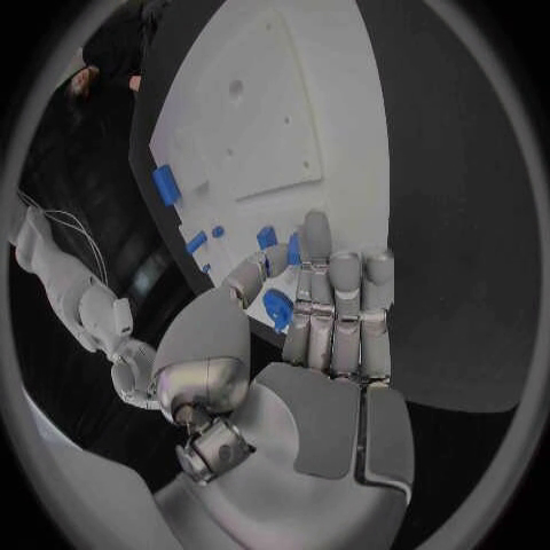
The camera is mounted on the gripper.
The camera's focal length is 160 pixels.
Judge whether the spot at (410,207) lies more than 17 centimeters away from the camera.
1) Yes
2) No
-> 2
